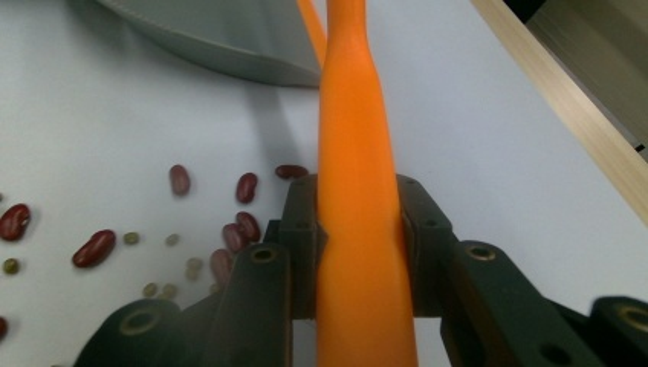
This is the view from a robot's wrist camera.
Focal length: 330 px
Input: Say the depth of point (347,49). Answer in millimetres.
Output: 97 mm
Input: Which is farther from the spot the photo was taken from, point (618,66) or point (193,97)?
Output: Point (618,66)
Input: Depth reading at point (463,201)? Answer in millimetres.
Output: 184 mm
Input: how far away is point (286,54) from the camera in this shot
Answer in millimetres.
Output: 207 mm
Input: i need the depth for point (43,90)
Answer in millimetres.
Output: 159 mm
